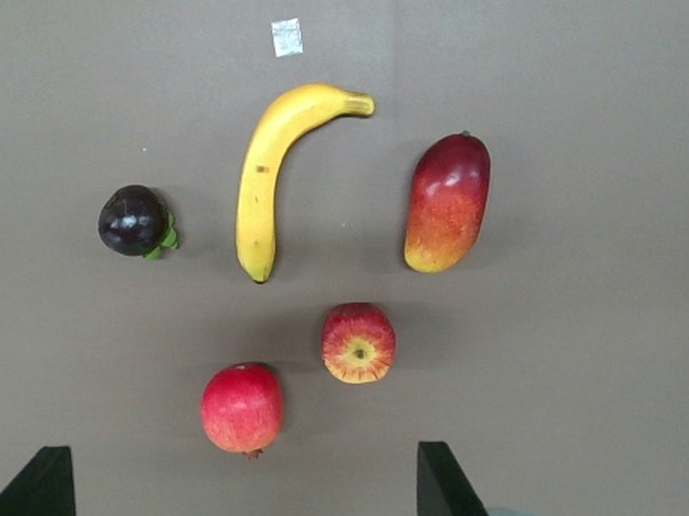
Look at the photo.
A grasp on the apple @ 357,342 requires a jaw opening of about 6.3 cm.
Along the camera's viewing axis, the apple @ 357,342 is 49.6 cm out.
